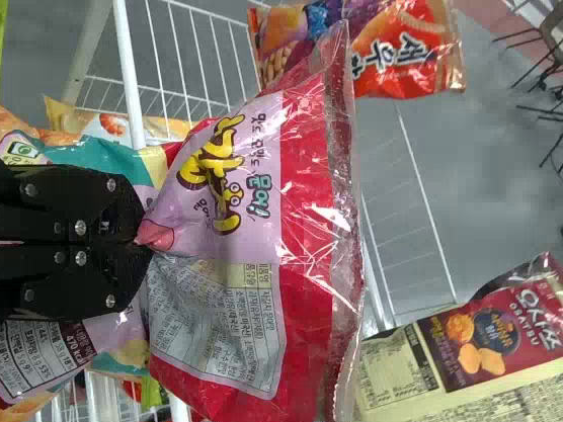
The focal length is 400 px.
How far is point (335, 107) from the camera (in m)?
0.16
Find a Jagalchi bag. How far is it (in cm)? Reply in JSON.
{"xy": [305, 202], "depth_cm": 14.6}
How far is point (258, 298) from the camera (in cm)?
14.3
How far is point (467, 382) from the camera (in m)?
0.31
